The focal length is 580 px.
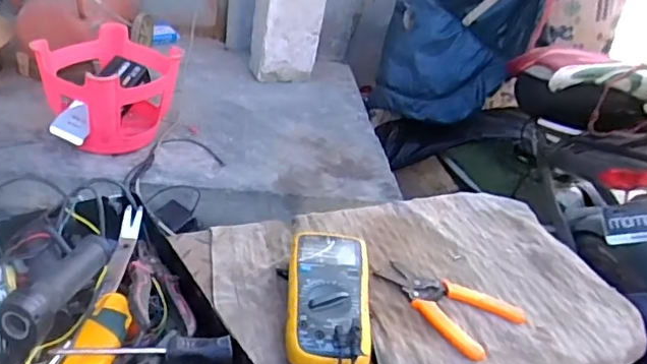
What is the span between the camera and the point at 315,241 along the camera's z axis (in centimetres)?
67.4

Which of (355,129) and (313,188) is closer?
(313,188)

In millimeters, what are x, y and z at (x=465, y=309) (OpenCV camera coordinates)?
(152, 141, 678)

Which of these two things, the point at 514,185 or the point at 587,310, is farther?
the point at 514,185

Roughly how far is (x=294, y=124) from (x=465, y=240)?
3.381 ft

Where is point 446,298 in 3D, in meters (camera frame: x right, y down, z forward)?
(0.134, 0.131, 0.689)

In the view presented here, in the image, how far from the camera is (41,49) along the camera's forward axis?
1.350m

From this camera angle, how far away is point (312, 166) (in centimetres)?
156.3

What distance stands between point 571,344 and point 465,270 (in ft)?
0.447

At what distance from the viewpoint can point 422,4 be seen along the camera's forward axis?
6.067 ft

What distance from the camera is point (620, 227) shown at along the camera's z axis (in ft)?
4.632

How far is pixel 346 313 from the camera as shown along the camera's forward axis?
589 mm

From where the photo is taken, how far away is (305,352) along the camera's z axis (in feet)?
1.825

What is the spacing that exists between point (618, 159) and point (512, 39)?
23.18 inches

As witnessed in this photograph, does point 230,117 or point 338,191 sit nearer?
point 338,191

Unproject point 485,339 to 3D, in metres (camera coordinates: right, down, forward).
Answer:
(0.163, 0.162, 0.640)

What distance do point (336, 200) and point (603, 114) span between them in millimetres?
616

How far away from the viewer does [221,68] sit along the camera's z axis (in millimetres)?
1941

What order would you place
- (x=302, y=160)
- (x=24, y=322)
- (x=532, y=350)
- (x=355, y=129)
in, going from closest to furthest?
(x=24, y=322), (x=532, y=350), (x=302, y=160), (x=355, y=129)

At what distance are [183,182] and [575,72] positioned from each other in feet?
3.119

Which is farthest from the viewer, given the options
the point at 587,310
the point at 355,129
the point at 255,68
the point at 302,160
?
the point at 255,68

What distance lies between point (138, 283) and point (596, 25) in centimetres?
172.6

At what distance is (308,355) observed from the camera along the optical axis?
555 mm
